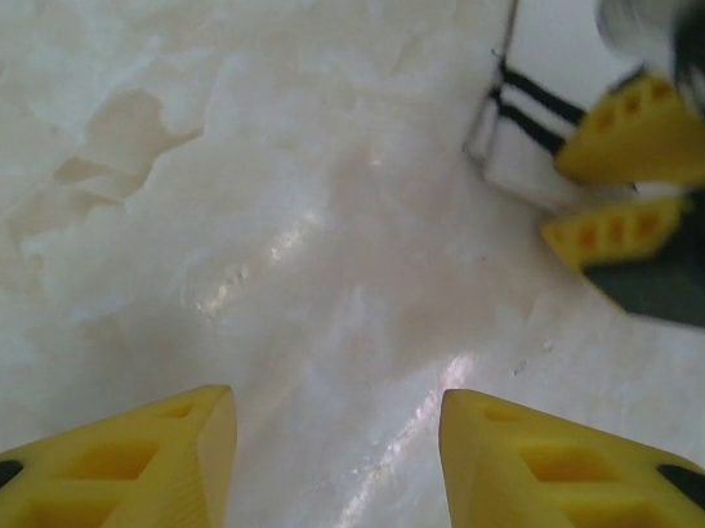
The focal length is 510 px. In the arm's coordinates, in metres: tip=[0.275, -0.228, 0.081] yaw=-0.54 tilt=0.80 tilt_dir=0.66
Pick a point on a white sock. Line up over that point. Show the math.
White sock: pixel (556, 18)
Spot straight below the gripper: (261, 396)
Error right in the picture ~ 0.130 m
Error up in the picture ~ 0.166 m
Picture right, in the arm's axes = (cos(yaw), sin(yaw)) = (cos(-0.54), sin(-0.54)) = (0.858, -0.514)
Picture up, in the arm's axes = (-sin(yaw), cos(yaw)) = (0.514, 0.858)
Move = error right * picture right + error up * picture up = 0.130 * (0.858, -0.514) + 0.166 * (0.514, 0.858) = (0.197, 0.076) m
Goal = tip + move = (0.275, -0.228) + (0.197, 0.076) = (0.472, -0.152) m
Length of the move = sqrt(0.197**2 + 0.076**2) = 0.211 m
Lined up to begin with (within 0.02 m)? 0.211 >= 0.02, so no
